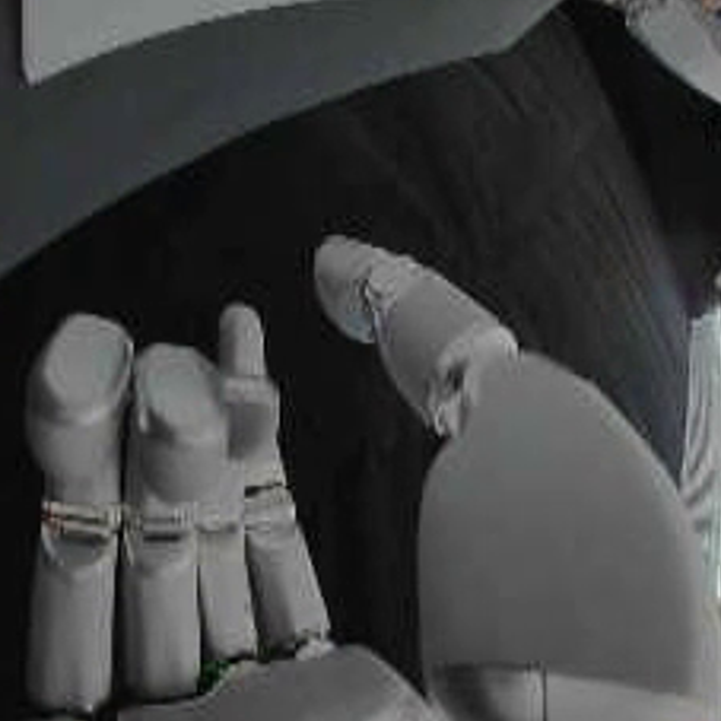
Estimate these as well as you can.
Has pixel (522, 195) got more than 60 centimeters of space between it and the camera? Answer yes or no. Yes.
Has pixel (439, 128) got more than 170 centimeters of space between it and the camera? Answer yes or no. No.
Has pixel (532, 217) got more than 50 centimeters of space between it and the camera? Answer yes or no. Yes.
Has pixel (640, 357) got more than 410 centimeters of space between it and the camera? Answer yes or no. No.
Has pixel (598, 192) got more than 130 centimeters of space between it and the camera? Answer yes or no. Yes.
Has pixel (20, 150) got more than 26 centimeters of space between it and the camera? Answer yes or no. No.
